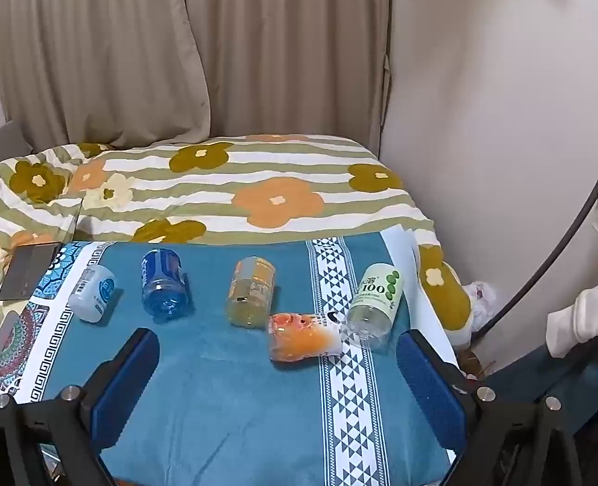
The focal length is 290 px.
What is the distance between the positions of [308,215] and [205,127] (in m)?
0.735

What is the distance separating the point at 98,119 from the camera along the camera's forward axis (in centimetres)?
117.7

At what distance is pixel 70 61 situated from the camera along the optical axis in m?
0.866

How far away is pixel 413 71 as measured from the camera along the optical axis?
3.274 ft

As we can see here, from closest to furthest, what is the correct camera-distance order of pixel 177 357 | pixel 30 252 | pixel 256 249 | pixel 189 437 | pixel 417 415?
pixel 189 437 → pixel 417 415 → pixel 177 357 → pixel 256 249 → pixel 30 252

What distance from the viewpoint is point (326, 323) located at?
0.312 m

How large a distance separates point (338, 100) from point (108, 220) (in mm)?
1226

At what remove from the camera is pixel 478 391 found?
65mm

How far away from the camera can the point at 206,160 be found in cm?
107.0

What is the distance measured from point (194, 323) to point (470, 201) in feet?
2.868

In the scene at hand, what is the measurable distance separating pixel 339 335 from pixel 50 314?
0.462 meters

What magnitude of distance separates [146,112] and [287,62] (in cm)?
75.0

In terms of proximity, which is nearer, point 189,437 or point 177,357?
point 189,437

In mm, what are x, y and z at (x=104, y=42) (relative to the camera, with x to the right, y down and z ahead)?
(-935, -1022, 897)

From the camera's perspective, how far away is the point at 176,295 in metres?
0.343

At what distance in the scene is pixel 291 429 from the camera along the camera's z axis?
265 millimetres

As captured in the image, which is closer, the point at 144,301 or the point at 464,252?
the point at 144,301

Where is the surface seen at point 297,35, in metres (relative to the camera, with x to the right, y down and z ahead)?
(0.015, -1.004, 1.110)

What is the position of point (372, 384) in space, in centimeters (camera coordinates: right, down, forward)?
(9.3, 17.2, 31.0)

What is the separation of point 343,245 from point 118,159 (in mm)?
1135

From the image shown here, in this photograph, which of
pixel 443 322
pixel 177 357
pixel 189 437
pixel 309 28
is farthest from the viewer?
pixel 309 28

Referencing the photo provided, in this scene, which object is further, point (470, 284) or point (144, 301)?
point (470, 284)

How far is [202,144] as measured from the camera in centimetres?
117.2
